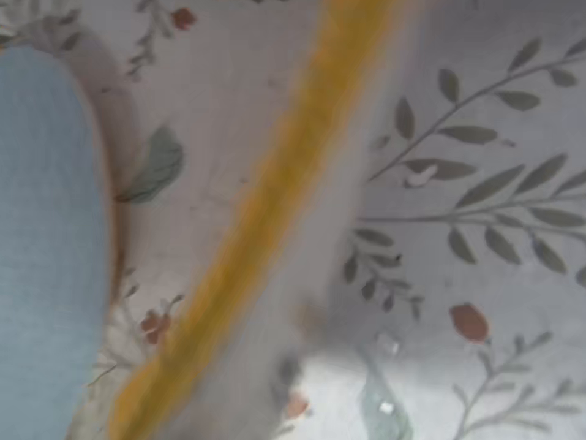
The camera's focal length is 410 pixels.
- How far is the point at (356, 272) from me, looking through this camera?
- The depth is 0.115 metres.
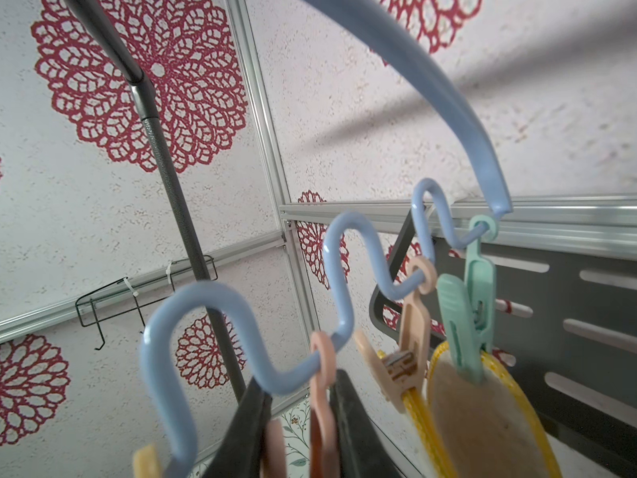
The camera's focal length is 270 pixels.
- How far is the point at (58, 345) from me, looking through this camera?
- The depth is 0.479 metres.
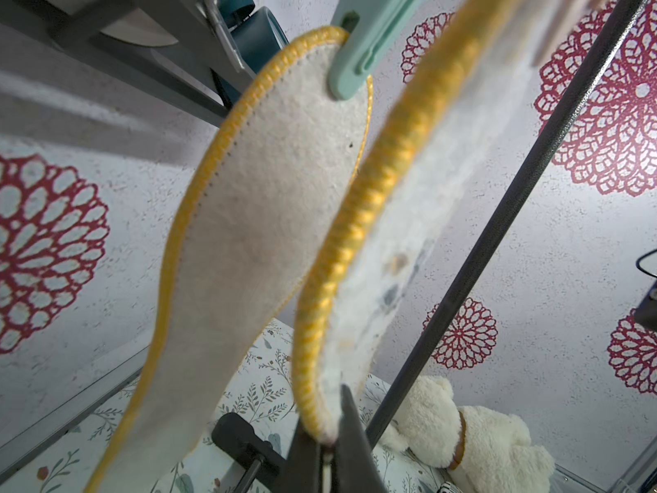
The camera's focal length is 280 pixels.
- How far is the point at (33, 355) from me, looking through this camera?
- The depth is 0.267 metres.
